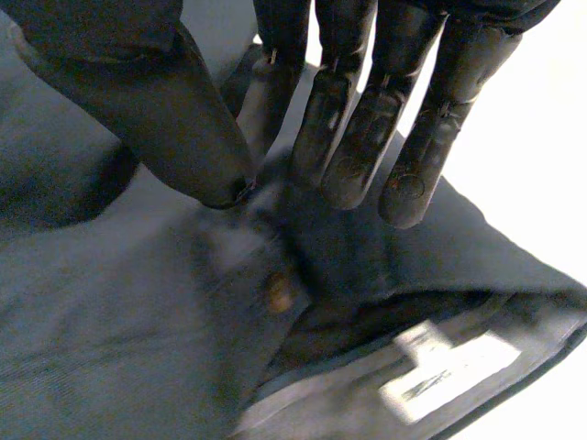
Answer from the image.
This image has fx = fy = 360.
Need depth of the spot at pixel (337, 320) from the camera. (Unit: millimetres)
170 millimetres

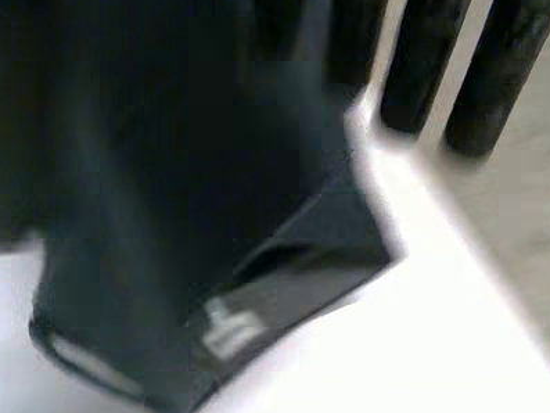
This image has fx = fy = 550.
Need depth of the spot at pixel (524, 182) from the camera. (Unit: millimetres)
673 millimetres

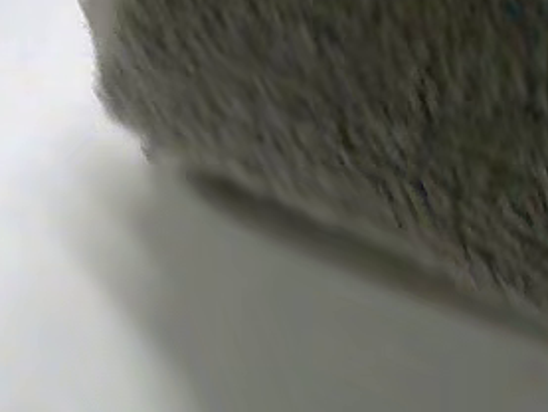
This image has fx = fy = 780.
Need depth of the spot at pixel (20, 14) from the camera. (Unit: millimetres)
371 millimetres

